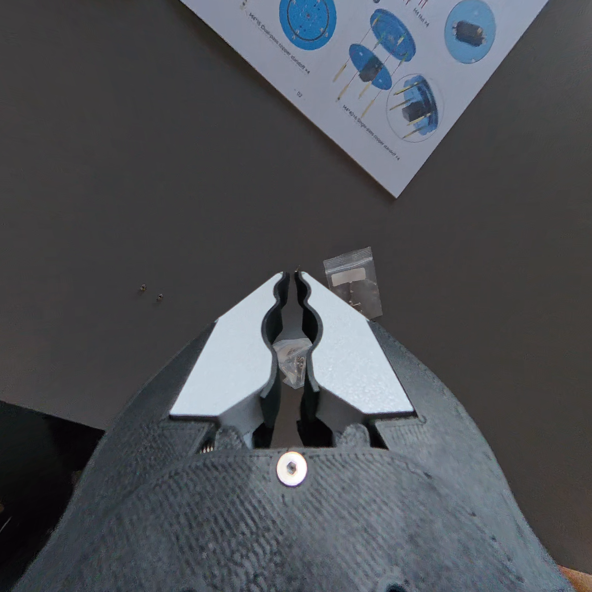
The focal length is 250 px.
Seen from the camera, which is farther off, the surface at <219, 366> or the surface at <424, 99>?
Between the surface at <424, 99> and the surface at <219, 366>, the one that lies farther from the camera is the surface at <424, 99>.
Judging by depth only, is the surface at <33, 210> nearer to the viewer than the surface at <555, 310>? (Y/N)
Y
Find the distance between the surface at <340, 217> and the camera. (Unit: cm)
The estimated depth of the surface at <340, 217> from the camera is 19.8 cm.
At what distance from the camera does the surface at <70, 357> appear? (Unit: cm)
Looking through the camera, the surface at <70, 357> is about 19.4 cm away.
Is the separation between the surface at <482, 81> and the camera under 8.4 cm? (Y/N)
N
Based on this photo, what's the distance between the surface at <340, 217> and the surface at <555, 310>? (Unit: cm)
The vector from the surface at <340, 217> to the surface at <555, 310> has a length of 22.2 cm.
